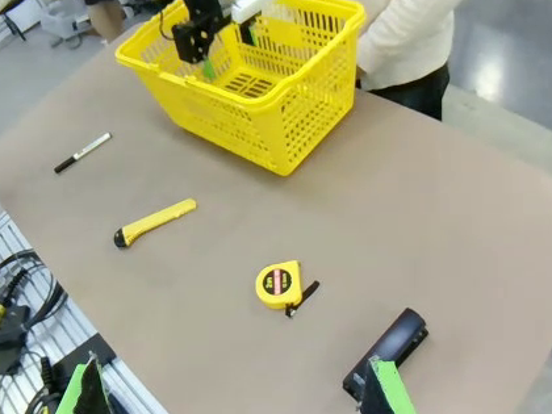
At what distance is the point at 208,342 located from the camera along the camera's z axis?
60.3cm

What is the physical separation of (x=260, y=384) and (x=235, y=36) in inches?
25.14

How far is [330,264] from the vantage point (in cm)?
63.5

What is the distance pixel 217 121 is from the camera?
0.713m

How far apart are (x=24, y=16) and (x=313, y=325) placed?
4.228 metres

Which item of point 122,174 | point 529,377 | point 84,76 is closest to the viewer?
point 529,377

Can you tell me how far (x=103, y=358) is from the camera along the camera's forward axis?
767 mm

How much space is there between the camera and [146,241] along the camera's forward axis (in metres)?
0.728

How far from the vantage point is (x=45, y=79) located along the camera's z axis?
3.007 m

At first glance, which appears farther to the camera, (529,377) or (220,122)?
(220,122)

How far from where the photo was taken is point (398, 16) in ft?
2.454

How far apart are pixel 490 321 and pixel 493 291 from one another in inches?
1.63

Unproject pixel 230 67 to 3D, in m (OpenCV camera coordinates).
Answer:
(-0.087, -0.278, 0.922)

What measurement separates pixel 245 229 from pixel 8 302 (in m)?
0.581

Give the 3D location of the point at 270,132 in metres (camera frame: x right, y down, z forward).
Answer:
(-0.007, -0.100, 0.633)

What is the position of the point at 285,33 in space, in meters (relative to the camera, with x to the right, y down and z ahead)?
(0.021, -0.302, 0.798)

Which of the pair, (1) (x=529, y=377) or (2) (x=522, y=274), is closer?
(1) (x=529, y=377)

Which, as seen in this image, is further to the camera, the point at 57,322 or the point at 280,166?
the point at 57,322

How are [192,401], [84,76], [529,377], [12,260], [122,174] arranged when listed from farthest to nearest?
[84,76]
[12,260]
[122,174]
[192,401]
[529,377]

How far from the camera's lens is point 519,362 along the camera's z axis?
496 mm

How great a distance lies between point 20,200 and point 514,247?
88.4 cm

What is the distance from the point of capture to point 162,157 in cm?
83.8

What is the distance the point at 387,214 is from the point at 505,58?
195.9cm
